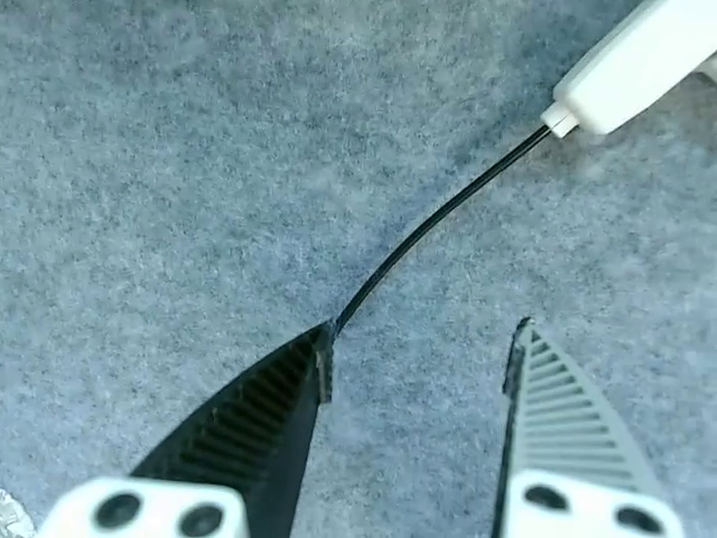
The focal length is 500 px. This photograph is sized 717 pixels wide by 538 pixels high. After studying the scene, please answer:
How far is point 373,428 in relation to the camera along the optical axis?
21.3 cm

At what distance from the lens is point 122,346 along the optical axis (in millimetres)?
234

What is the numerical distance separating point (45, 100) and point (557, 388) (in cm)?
22.8

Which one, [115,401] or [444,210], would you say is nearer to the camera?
[444,210]

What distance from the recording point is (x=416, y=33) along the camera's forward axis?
0.179 m

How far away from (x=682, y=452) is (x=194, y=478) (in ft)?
0.605

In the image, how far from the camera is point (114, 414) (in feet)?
0.795

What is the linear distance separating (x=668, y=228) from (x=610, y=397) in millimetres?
65

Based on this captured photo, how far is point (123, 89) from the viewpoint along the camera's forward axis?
0.207 meters

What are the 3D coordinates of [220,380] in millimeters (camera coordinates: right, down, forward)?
(-61, 49, 227)

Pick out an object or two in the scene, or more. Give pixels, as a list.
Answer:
- black cable (430, 223)

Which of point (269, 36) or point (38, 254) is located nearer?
point (269, 36)

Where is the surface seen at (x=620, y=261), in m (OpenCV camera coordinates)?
(0.093, -0.003, 0.179)

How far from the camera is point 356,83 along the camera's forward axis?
0.187 meters

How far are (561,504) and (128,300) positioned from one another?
0.203 meters

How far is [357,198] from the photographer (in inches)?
7.68

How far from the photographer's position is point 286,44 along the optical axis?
0.622ft

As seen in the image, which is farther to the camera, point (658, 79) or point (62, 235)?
point (62, 235)
